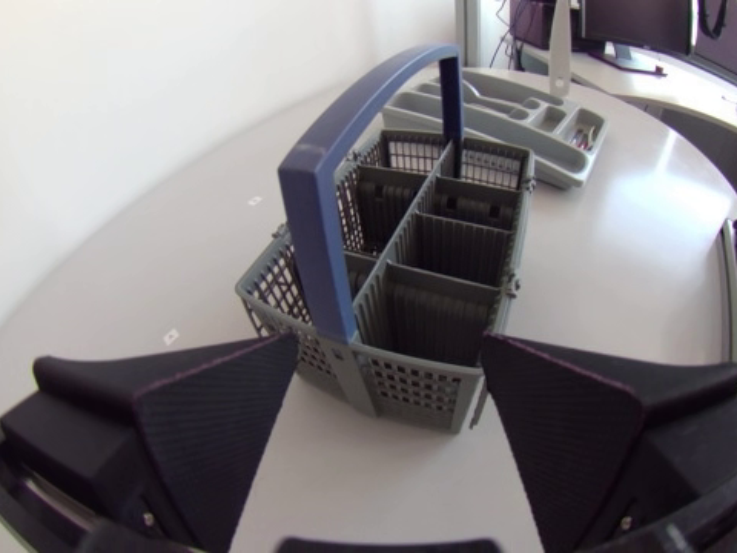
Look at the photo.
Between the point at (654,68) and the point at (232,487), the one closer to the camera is the point at (232,487).
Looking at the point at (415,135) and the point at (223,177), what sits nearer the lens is the point at (415,135).
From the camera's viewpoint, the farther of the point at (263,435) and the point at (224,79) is the point at (224,79).
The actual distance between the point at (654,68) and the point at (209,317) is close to 1723 mm.
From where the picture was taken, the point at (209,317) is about 343 mm away.
